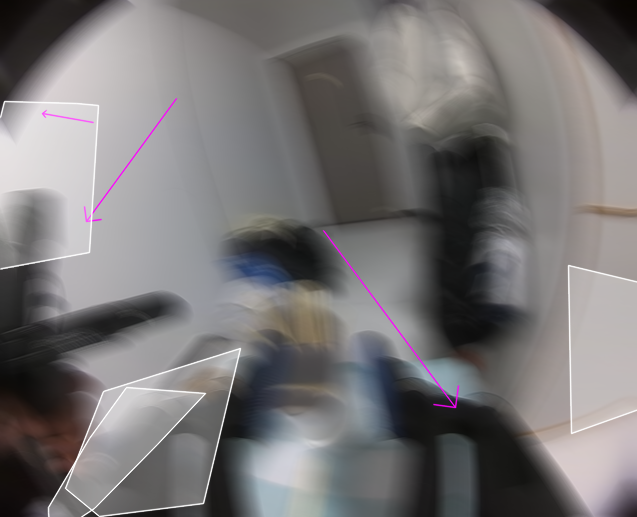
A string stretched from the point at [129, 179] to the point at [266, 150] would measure 129 centimetres.
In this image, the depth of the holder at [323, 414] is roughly 23 centimetres.
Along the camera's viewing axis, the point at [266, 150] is 185 centimetres out.
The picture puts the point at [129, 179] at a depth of 79 centimetres.
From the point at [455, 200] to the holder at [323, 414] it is 38 centimetres.
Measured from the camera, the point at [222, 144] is 137 centimetres away.
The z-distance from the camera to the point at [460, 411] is 7 centimetres.
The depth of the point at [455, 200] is 36 centimetres.
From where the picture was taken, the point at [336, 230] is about 261 centimetres away.
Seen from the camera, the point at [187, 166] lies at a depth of 112 centimetres.
